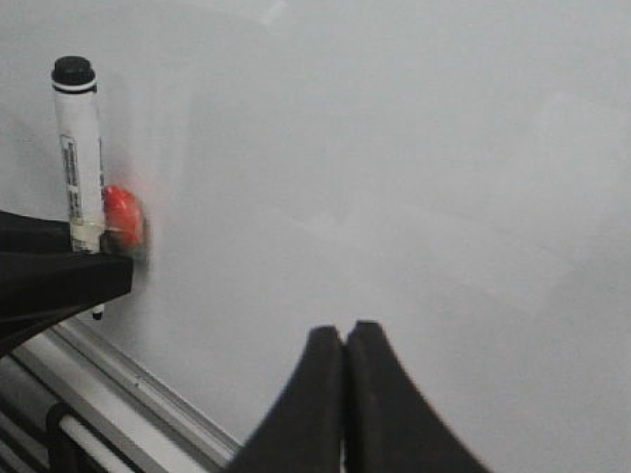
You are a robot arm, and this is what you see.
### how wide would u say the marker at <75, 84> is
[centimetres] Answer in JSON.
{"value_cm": 1.5}

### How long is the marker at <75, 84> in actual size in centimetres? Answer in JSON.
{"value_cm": 8.6}

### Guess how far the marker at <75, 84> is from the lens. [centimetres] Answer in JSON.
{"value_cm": 27.4}

